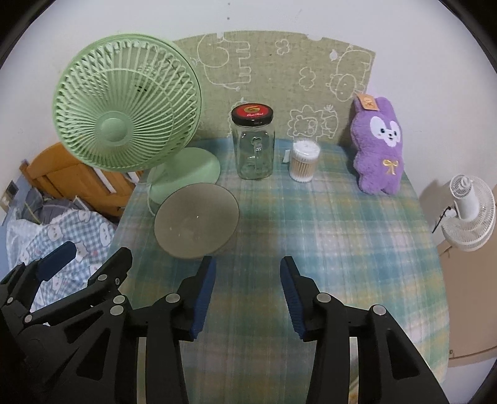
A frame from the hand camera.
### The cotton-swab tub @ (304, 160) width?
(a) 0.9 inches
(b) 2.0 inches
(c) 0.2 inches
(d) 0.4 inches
b

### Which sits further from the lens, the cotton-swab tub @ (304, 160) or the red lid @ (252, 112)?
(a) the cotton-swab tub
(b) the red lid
a

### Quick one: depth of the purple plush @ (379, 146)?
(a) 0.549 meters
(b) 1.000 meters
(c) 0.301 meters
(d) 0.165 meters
c

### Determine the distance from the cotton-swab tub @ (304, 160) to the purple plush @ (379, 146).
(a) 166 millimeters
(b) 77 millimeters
a

